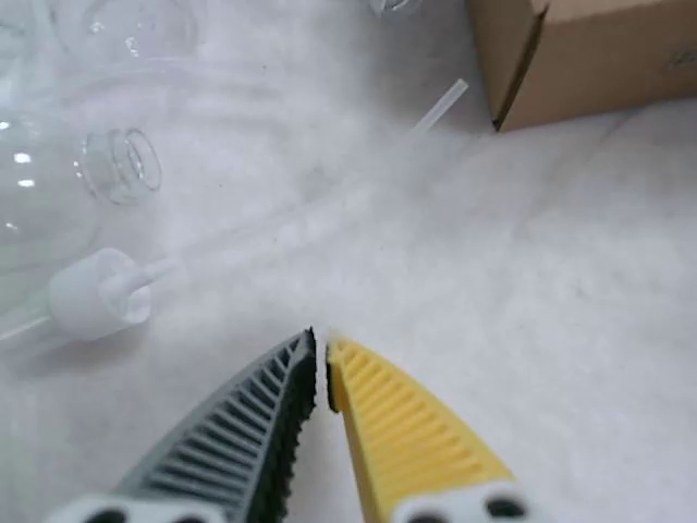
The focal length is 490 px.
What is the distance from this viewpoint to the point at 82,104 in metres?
0.20

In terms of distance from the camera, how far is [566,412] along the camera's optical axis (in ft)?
0.51

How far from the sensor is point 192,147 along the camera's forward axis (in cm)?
19.0

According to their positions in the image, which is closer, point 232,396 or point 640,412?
point 232,396

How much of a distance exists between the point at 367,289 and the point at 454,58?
91mm

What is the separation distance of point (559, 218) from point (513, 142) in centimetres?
3.1

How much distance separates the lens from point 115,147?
188mm

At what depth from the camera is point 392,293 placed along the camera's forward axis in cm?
16.9

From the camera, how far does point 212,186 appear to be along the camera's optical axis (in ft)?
0.61

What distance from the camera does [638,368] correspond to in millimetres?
154

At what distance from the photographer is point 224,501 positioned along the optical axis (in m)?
0.08

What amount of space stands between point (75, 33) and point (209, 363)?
142mm

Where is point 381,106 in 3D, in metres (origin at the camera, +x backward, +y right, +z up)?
(-0.181, 0.012, 0.058)

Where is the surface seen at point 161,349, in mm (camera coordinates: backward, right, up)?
(-177, -68, -31)

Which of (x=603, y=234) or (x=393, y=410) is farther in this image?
(x=603, y=234)

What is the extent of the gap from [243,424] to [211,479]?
0.048 feet

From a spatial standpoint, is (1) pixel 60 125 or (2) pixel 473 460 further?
(1) pixel 60 125
